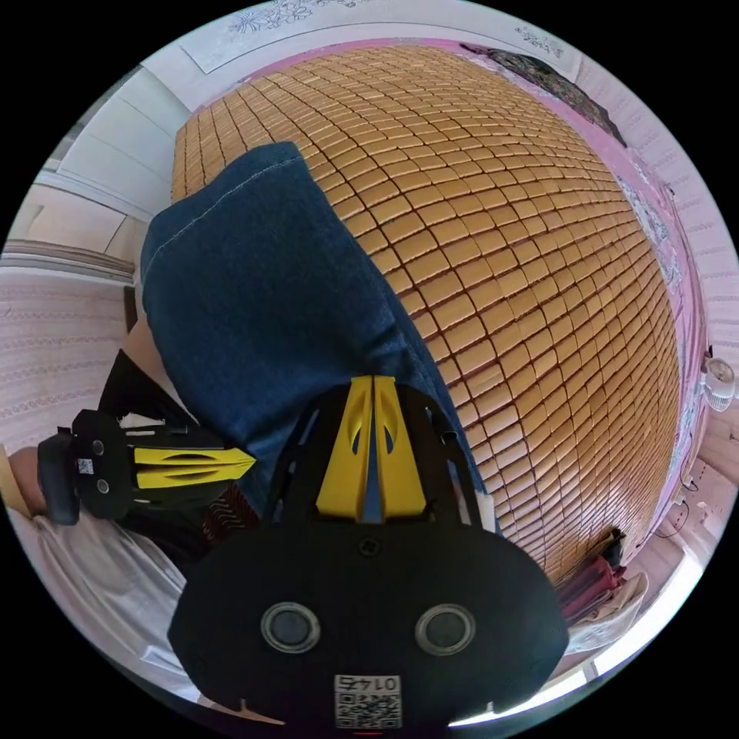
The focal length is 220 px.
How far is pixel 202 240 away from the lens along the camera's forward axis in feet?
0.594

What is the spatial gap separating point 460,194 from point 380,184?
0.092 m

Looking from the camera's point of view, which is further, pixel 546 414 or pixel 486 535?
pixel 546 414

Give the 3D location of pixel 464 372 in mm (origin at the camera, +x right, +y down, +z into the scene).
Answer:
(92, -4, 203)

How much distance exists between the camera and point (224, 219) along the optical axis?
178 mm

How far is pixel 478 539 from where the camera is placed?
0.044m

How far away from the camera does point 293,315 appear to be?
188 mm

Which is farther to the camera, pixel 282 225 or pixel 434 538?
pixel 282 225

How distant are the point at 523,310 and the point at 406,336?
14.0 cm

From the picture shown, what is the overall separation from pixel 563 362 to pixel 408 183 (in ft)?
0.907

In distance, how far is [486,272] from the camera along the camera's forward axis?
0.192m

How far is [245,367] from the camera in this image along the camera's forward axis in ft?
0.639

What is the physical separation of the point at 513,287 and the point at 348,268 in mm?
176

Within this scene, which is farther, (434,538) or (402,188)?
(402,188)

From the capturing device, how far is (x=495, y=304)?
195 mm

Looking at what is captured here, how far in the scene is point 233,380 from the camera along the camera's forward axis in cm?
19.6

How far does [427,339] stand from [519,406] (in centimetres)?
12.9

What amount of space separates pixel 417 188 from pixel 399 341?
0.178m

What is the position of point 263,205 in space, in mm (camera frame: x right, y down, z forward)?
(-118, -188, 176)

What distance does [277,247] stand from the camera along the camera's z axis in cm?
18.2

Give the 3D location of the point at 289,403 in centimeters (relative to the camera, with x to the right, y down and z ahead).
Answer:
(-7.8, 2.5, 19.9)
